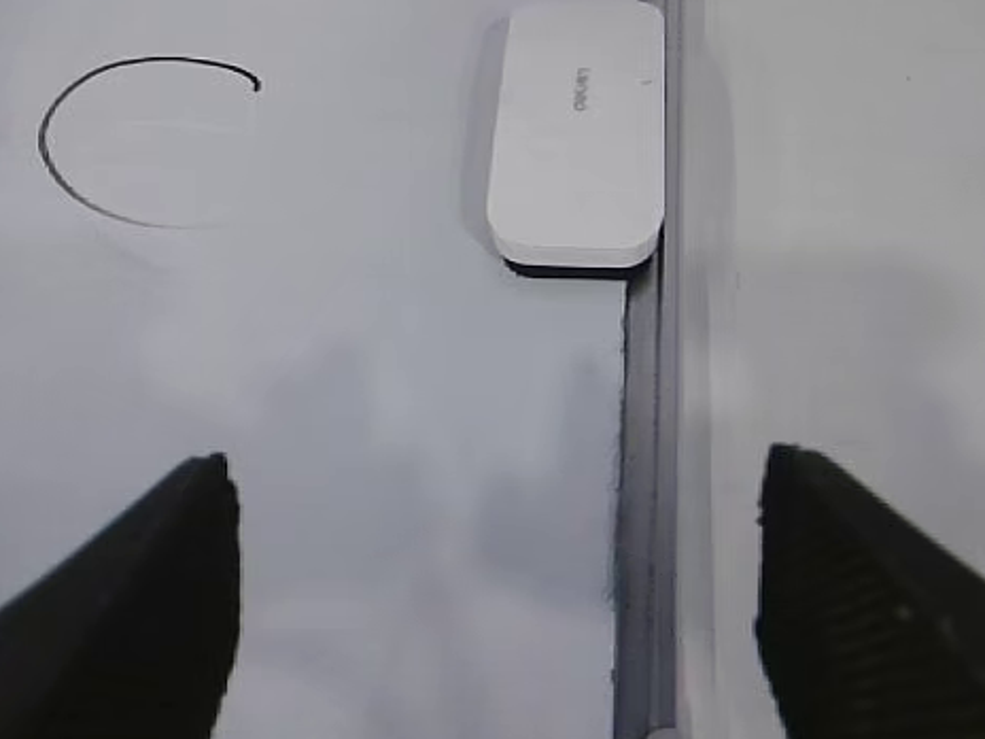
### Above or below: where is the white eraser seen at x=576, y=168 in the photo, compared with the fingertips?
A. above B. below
A. above

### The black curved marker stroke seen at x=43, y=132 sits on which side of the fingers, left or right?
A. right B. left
B. left

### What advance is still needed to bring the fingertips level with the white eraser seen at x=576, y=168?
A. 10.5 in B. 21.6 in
A. 10.5 in

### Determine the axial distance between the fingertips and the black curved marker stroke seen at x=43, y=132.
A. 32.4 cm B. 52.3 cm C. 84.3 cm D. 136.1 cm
A. 32.4 cm

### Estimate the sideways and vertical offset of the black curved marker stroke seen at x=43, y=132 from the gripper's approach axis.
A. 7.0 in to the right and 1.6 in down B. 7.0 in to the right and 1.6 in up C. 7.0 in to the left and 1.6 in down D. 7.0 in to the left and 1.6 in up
C. 7.0 in to the left and 1.6 in down

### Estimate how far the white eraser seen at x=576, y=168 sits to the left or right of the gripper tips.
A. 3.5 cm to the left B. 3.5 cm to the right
B. 3.5 cm to the right

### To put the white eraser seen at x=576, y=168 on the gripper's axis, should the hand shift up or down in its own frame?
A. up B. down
B. down

